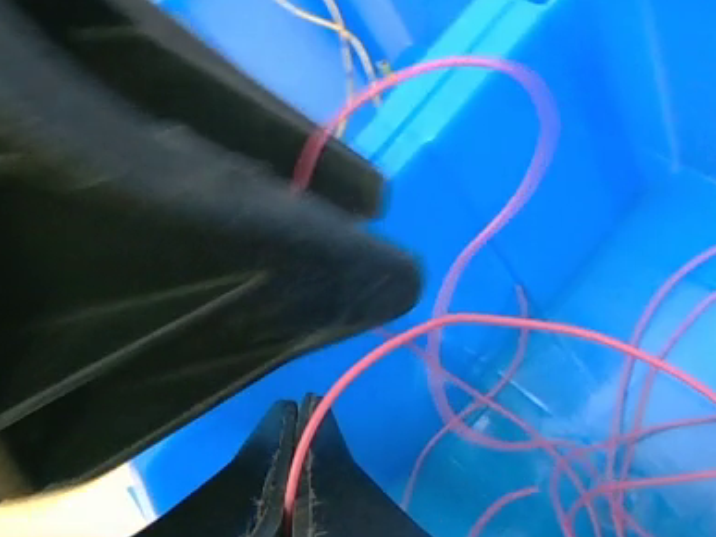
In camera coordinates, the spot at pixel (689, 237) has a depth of 25.9 cm.
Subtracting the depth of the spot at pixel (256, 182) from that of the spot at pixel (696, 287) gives 14.2 cm.
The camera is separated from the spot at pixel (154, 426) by 11.9 cm.
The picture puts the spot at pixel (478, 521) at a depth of 24.6 cm.
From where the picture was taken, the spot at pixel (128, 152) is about 8.6 cm away.
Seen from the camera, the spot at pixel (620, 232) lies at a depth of 26.7 cm.
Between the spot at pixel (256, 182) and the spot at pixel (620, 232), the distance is 19.3 cm.
